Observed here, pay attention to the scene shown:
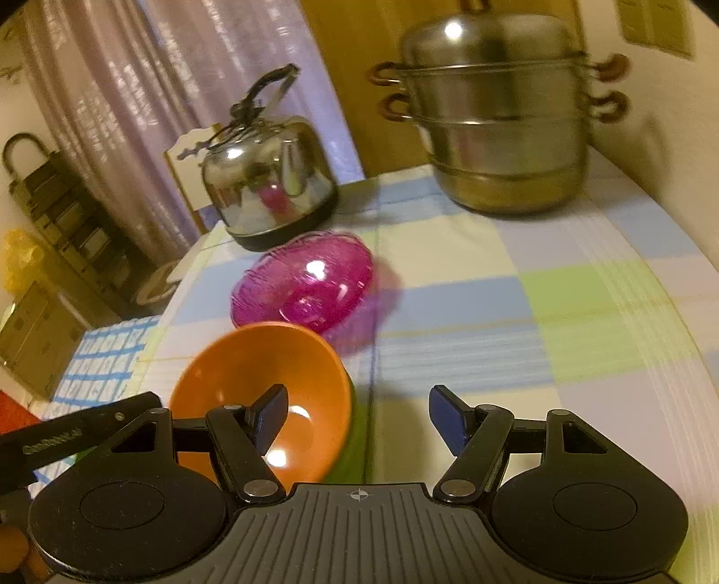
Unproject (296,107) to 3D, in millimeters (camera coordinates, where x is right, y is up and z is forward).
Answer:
(-275, 910, 1290)

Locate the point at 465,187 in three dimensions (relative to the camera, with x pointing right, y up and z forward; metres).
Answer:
(0.145, 0.167, 0.419)

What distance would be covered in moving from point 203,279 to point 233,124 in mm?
293

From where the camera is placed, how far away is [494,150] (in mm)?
351

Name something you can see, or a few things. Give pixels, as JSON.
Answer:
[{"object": "orange bowl", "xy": [261, 391]}]

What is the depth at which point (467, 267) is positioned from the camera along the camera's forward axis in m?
0.38

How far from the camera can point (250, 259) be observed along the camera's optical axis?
554 mm

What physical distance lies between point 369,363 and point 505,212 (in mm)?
276

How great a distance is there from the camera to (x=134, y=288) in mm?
1887

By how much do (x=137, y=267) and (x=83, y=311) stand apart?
1.921ft

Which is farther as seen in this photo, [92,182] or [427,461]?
[92,182]

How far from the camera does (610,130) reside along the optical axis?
42.4 centimetres

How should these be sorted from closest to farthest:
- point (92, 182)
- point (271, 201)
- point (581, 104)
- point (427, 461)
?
point (427, 461) < point (581, 104) < point (271, 201) < point (92, 182)

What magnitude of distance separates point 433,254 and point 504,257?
92mm

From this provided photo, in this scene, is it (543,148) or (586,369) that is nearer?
(586,369)

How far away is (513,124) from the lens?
12.46 inches

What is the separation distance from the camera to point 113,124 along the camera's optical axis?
124.4 cm

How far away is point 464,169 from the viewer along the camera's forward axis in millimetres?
396
